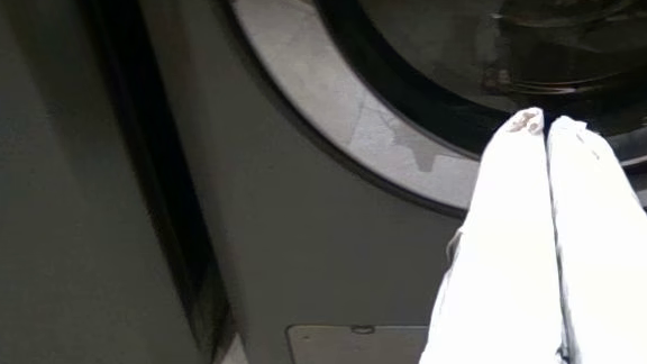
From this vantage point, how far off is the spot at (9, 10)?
609 mm

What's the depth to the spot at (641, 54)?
555 mm

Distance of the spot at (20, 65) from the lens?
636 mm

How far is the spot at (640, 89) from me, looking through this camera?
575 mm

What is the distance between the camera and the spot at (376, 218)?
675 mm

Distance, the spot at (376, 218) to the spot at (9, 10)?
327 mm

